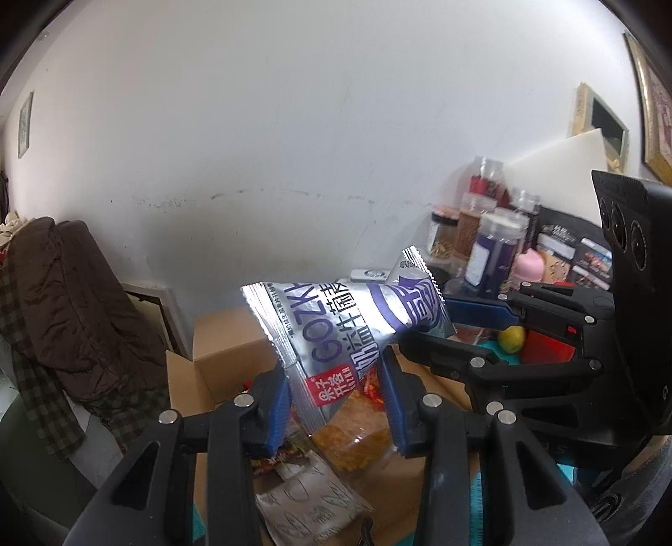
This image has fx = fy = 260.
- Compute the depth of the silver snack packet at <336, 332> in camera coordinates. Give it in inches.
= 4.0
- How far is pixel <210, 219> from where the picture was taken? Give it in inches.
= 21.2
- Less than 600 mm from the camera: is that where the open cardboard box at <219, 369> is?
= Yes
